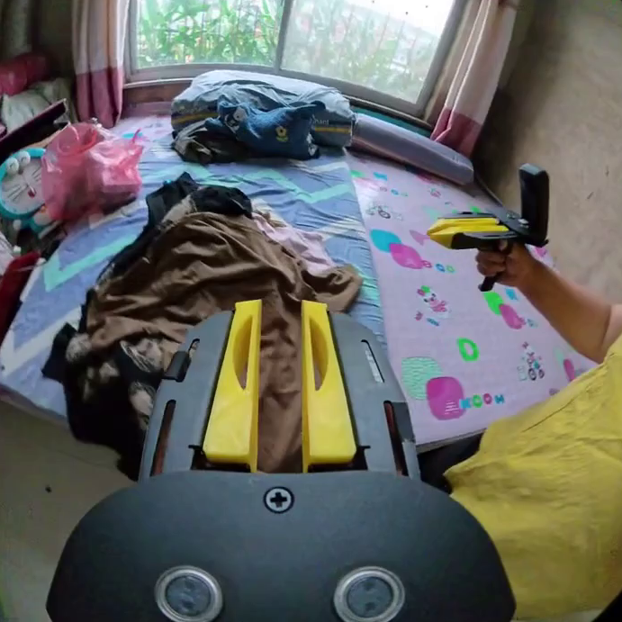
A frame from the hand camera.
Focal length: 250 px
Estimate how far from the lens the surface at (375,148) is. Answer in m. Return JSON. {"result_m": 1.393}
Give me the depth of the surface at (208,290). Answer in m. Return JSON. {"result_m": 0.400}
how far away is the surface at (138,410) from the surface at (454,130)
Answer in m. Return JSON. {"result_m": 2.354}
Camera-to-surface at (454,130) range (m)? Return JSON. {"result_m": 1.465}
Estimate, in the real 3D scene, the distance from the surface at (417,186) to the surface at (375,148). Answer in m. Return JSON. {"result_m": 0.373}
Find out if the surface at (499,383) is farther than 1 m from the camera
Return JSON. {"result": false}
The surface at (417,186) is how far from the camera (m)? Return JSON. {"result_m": 1.340}
